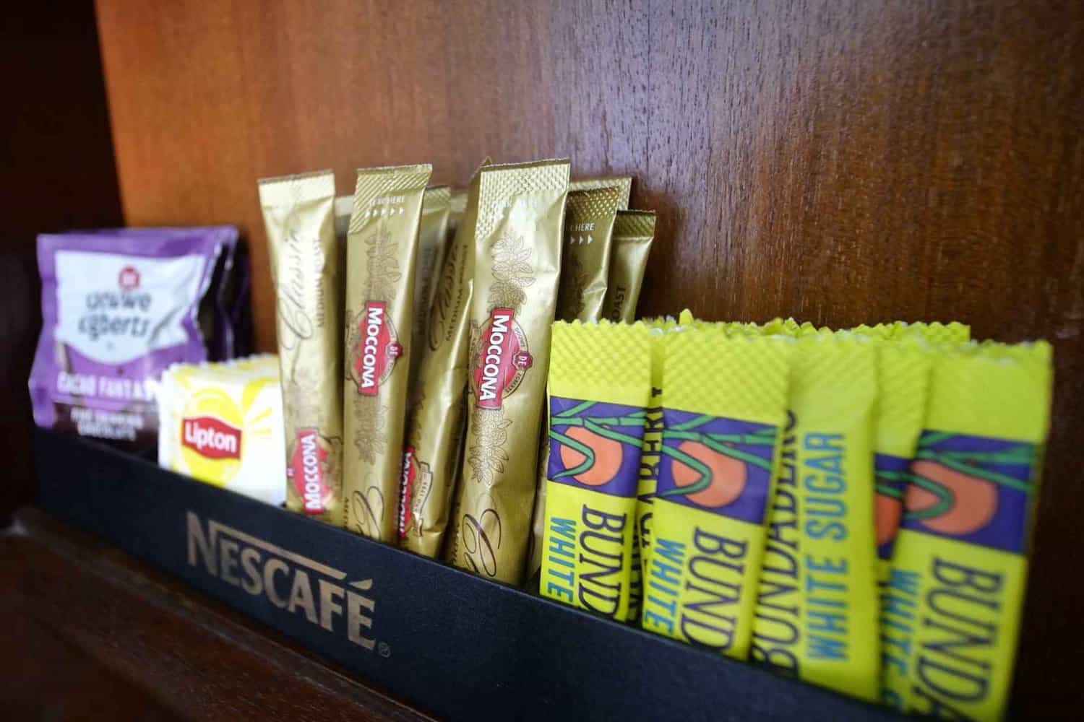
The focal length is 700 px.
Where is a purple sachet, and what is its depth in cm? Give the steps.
Pixel: (125, 324)
Opposite edges: (51, 425), (194, 229)
Span in pixels = √((194 - 51)² + (425 - 229)²) = 243 px
Actual span ≈ 9.0 cm
Depth = focal length · actual span / span in pixels = 700 · 9.0 / 243 = 25.9 cm
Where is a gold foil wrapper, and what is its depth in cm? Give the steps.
Pixel: (507, 362)
Opposite edges: (488, 576), (527, 164)
Span in pixels = √((527 - 488)² + (576 - 164)²) = 414 px
Actual span ≈ 9.7 cm
Depth = focal length · actual span / span in pixels = 700 · 9.7 / 414 = 16.4 cm
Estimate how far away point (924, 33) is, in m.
0.154
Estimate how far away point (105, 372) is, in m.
0.255
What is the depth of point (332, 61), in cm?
23.4
